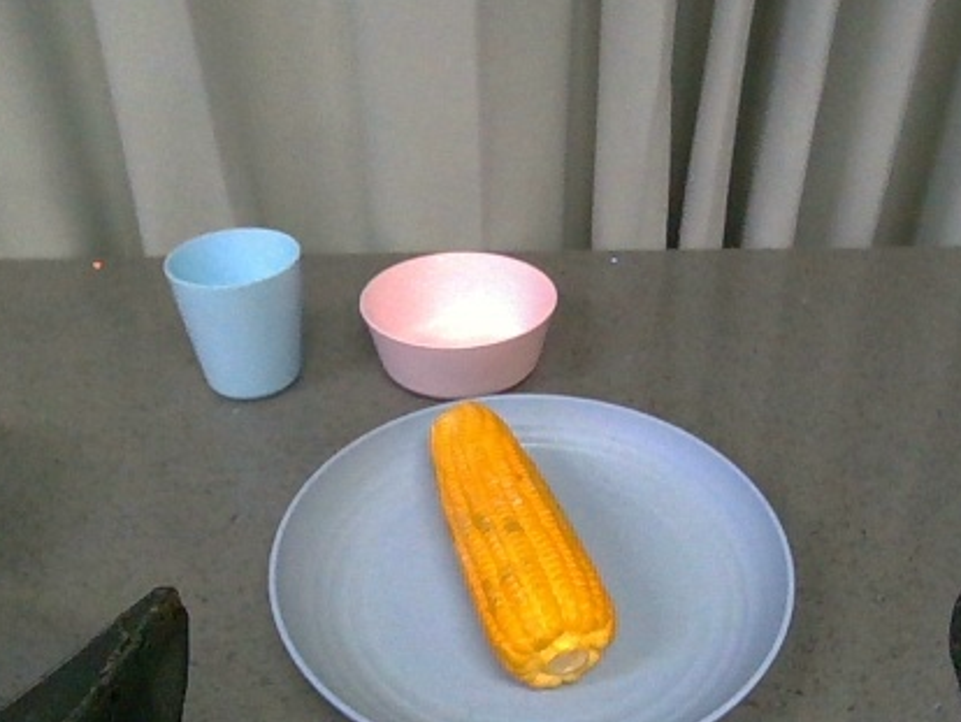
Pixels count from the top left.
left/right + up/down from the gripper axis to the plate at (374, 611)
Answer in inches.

left: 2.3 in and down: 8.2 in

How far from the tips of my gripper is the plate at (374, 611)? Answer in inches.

12.3 in

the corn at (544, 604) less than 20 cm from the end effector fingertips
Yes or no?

no

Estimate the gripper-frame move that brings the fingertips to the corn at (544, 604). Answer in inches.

right: 0.5 in, down: 6.8 in and forward: 7.4 in

